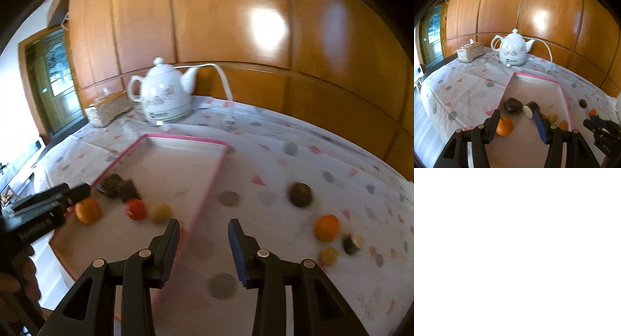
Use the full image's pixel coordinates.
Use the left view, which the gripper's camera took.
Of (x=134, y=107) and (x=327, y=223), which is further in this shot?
(x=134, y=107)

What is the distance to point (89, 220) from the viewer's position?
0.616 feet

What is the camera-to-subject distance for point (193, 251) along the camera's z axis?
0.568ft

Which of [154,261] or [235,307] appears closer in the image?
[154,261]

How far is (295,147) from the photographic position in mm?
286

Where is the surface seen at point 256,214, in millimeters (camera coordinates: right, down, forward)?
(73, 47, 206)

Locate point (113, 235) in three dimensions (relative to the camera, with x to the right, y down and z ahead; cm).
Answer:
(-12.5, 7.7, 18.7)

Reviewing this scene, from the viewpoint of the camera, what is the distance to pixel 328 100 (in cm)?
29.1

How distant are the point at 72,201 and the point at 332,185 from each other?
39.8 centimetres

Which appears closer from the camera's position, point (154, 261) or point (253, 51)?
point (154, 261)

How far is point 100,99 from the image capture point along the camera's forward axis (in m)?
0.465

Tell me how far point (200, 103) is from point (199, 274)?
0.478m

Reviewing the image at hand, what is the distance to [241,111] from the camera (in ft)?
1.392

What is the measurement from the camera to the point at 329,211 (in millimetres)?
198

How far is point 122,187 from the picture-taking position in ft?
0.669

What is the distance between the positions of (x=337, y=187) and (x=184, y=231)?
0.293m

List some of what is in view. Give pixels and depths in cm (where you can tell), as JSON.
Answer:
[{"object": "pink-rimmed tray", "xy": [215, 170]}, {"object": "orange fruit", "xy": [327, 228], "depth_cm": 15.2}, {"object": "red tomato", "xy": [135, 209], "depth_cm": 19.2}, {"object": "dark round fruit", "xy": [109, 185], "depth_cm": 22.0}, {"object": "white electric kettle", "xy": [166, 96], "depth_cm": 37.0}, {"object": "yellow fruit", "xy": [328, 256], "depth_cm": 13.2}]

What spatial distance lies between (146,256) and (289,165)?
289 mm
